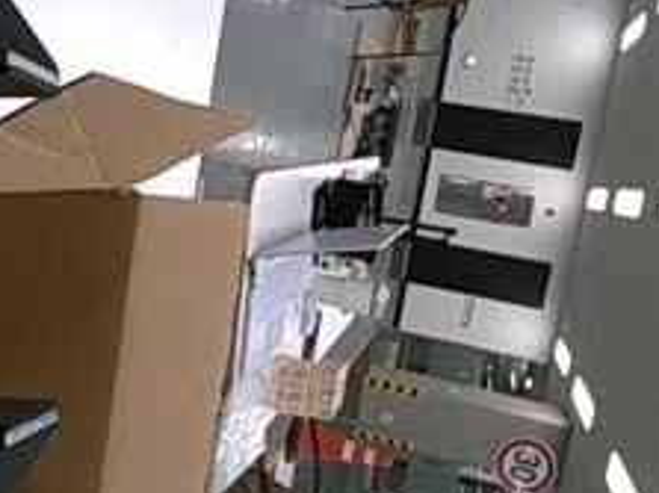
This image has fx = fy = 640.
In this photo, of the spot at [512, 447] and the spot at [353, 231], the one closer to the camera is the spot at [353, 231].
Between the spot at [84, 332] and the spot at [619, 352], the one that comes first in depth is the spot at [84, 332].
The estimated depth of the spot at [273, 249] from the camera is 3.9 feet.
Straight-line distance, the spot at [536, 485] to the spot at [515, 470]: 0.6 feet.
